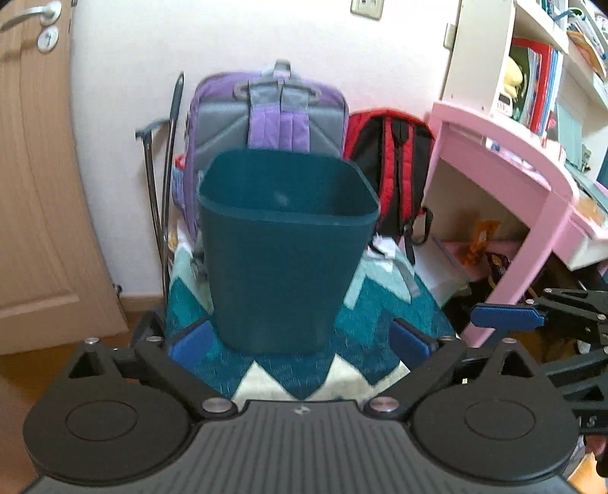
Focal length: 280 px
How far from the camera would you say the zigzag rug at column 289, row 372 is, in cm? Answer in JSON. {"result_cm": 45.2}
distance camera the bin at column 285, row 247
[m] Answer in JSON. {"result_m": 0.308}
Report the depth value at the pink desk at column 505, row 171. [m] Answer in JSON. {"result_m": 0.504}
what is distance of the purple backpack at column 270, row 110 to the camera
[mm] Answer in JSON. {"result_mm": 438}
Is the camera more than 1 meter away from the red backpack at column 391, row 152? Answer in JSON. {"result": false}
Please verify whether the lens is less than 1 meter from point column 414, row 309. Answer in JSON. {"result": true}
